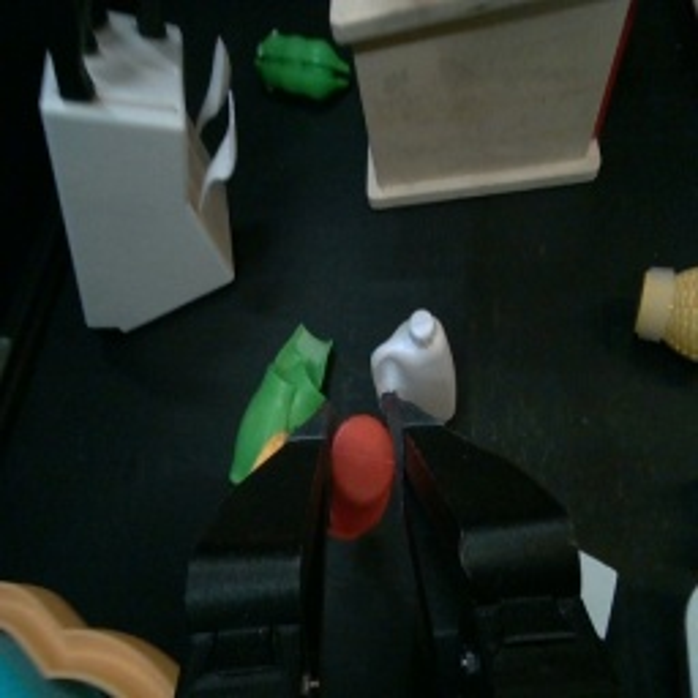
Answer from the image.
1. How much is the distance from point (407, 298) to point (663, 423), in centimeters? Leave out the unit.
16.3
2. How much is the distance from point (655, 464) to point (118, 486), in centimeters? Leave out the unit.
34.8
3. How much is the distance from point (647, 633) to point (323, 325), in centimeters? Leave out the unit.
23.1
